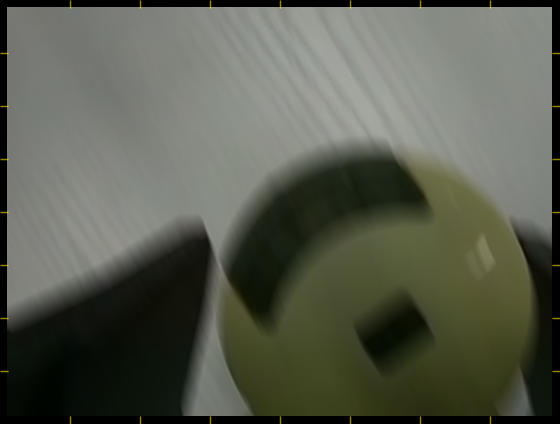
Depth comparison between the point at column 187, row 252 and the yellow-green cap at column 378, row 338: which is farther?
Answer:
point at column 187, row 252
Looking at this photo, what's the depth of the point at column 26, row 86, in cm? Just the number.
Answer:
20.9
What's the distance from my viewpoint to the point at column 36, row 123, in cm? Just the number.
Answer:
20.8
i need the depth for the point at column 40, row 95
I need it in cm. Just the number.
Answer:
20.8
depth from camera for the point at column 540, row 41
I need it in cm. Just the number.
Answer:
19.6
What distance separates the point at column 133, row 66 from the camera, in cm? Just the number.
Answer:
20.6
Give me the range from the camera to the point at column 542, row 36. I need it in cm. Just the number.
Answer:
19.6
